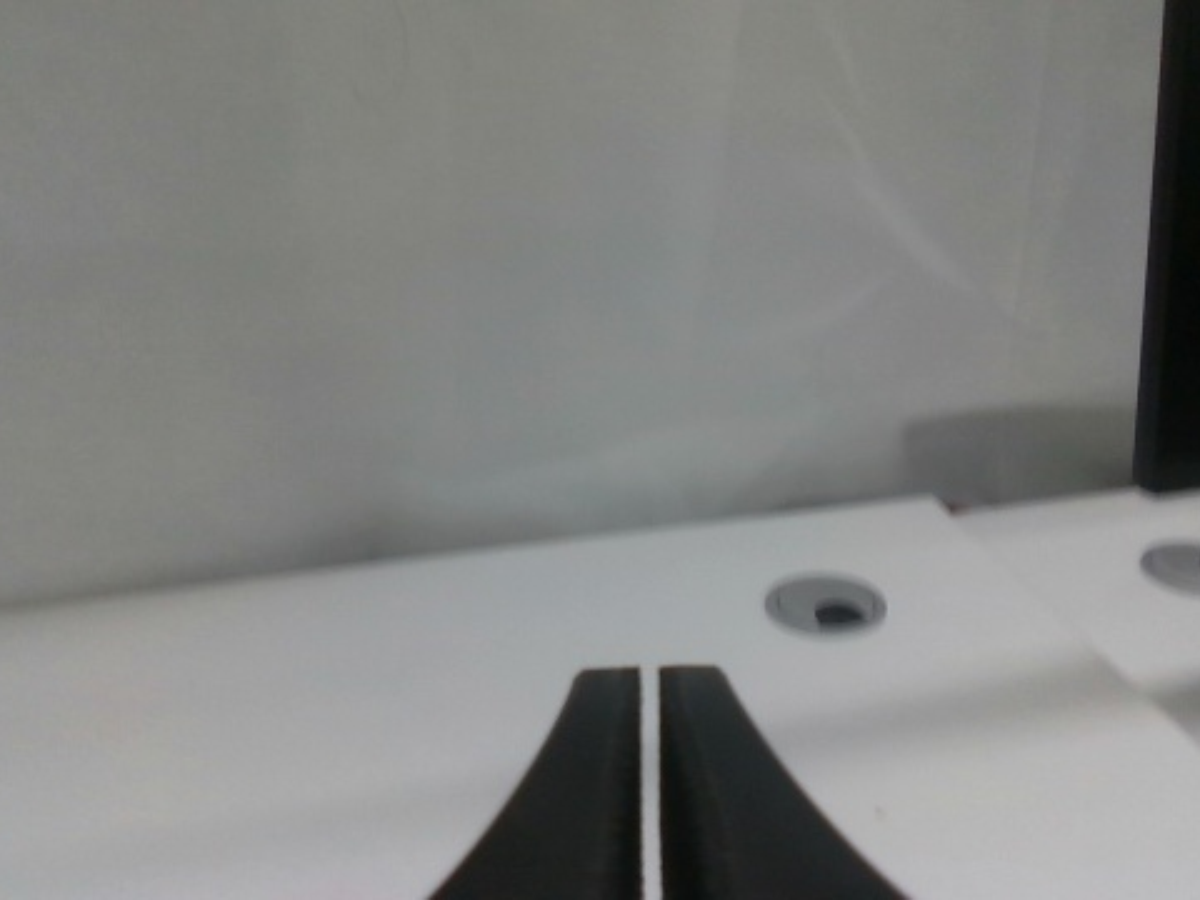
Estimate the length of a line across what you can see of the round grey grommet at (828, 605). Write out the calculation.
Actual span: about 5.7 cm
Opposite edges: (766, 605), (886, 605)
Span in the image = 886 - 766 = 120 px
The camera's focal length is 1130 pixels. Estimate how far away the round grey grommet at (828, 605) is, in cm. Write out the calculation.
Distance from the camera = focal length * actual span / span in the image = 1130 * 5.7 / 120 = 53.7 cm
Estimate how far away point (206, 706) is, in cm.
48.0
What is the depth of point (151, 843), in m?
0.402
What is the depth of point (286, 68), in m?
0.506
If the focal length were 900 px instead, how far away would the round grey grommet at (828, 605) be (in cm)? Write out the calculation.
Distance from the camera = focal length * actual span / span in the image = 900 * 5.7 / 120 = 42.8 cm
